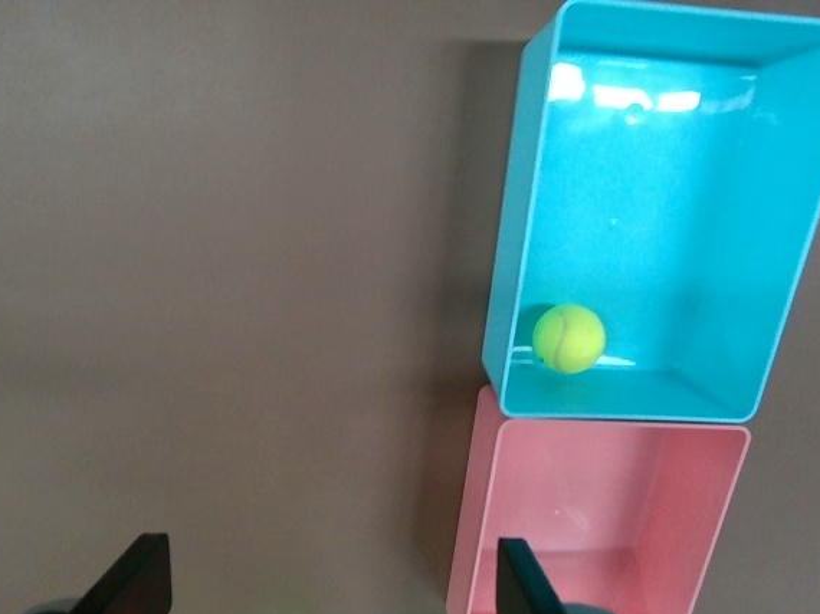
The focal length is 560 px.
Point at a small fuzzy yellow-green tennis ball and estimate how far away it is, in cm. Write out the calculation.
Pixel: (570, 330)
Endpoints: (533, 339), (604, 339)
Span in pixels = 604 - 533 = 71 px
Real span ~ 6.4 cm
Distance from the camera = focal length * real span / span in pixels = 560 * 6.4 / 71 = 50.5 cm
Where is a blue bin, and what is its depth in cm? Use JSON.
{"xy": [669, 157], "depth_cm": 51.9}
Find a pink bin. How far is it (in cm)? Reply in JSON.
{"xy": [619, 503], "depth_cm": 64.2}
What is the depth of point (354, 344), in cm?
55.4
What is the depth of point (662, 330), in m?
0.576
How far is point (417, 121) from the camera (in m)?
0.491
